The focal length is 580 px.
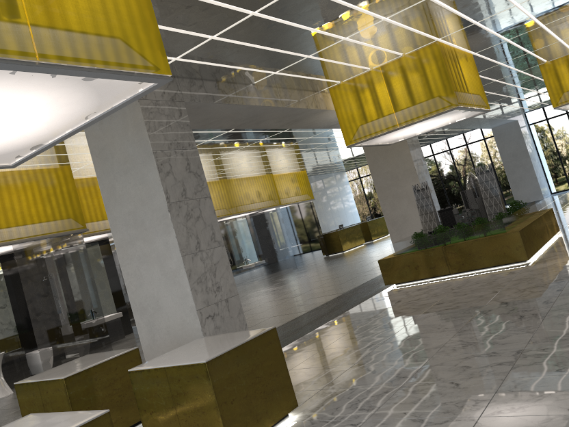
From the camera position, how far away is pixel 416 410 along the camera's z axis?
6906 millimetres

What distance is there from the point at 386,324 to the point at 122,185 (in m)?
5.90

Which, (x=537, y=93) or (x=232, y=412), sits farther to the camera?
(x=537, y=93)

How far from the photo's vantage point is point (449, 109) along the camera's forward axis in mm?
15735

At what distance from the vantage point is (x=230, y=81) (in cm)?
1328

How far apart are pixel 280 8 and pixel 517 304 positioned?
660 cm

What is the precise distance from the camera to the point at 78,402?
7816 mm

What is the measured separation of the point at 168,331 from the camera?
10.7m

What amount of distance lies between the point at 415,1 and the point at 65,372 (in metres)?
9.35

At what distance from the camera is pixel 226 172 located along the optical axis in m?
29.0

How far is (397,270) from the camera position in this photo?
56.5ft

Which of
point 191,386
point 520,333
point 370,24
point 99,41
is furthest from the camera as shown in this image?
point 370,24

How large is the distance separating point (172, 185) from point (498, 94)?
23.5 metres

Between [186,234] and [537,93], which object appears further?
[537,93]

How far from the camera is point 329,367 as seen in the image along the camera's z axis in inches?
385

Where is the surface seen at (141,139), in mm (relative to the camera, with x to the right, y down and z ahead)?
(-2617, -1379, 10538)

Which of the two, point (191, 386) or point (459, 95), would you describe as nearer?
point (191, 386)

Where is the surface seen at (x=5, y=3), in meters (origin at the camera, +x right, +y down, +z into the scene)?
(-2.21, -1.70, 4.36)

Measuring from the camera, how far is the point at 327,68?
48.7 feet

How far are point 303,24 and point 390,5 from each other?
1744 mm

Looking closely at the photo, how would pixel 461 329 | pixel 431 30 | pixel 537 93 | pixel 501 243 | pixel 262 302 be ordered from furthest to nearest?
pixel 537 93 → pixel 262 302 → pixel 501 243 → pixel 431 30 → pixel 461 329

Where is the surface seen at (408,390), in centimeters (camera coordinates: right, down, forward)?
(149, 220, 770)

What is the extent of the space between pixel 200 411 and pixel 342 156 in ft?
105
